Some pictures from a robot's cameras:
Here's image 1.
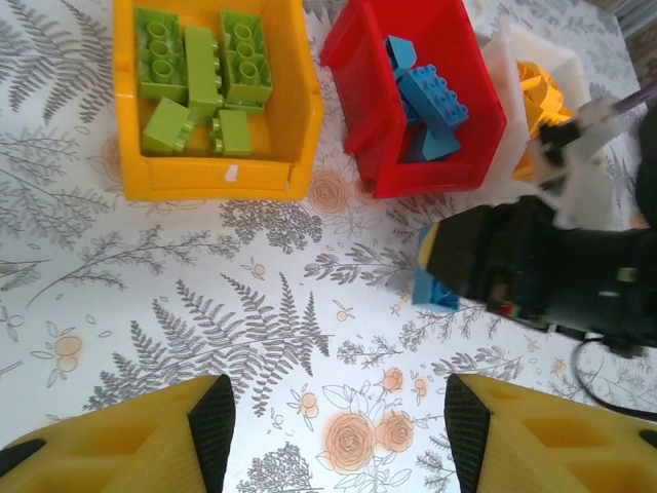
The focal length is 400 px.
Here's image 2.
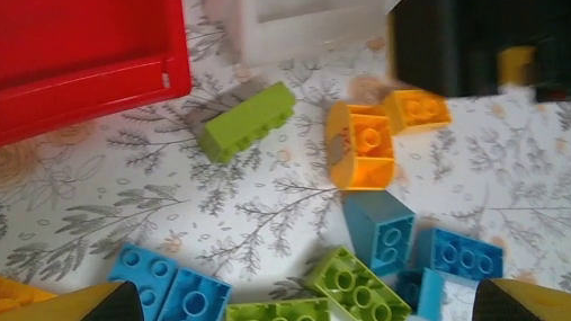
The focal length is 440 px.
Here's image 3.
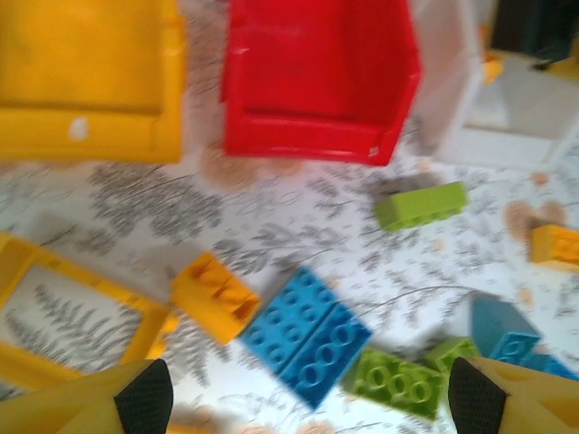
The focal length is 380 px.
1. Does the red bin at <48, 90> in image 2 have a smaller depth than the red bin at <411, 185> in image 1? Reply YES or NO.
YES.
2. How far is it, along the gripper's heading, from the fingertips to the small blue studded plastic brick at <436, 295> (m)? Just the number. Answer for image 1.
0.181
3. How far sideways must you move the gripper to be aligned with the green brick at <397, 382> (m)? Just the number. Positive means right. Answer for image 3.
+0.061
